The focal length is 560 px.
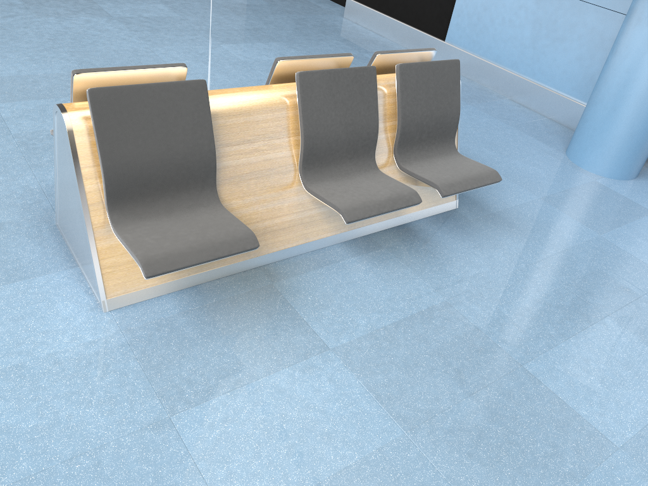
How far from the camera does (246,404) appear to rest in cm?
215

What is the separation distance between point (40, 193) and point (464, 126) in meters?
3.40

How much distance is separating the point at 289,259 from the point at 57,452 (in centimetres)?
141

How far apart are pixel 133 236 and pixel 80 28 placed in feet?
13.5

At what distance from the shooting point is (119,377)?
7.09 ft

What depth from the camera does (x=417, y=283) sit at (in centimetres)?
294

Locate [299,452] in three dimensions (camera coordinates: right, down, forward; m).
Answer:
(-0.09, 0.75, 2.02)

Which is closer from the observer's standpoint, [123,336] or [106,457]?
[106,457]

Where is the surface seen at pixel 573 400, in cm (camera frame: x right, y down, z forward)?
(108, 68, 243)

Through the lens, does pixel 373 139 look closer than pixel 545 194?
Yes

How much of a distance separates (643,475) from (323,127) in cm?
203

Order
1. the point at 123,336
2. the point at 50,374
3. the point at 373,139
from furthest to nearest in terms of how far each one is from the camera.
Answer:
the point at 373,139, the point at 123,336, the point at 50,374

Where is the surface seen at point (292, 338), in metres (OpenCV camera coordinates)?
(-0.14, 0.42, 2.47)

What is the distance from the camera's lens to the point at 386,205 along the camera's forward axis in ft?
9.05

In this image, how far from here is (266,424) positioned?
2.09 m

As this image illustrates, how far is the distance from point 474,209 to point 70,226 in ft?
7.97

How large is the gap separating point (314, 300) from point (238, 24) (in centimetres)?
469

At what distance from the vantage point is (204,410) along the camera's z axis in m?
2.10

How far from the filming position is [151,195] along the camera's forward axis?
7.85 feet

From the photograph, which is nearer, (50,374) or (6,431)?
(6,431)

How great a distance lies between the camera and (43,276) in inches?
100

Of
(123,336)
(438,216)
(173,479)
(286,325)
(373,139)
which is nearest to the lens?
(173,479)

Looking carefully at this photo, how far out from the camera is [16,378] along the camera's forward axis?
2.09m
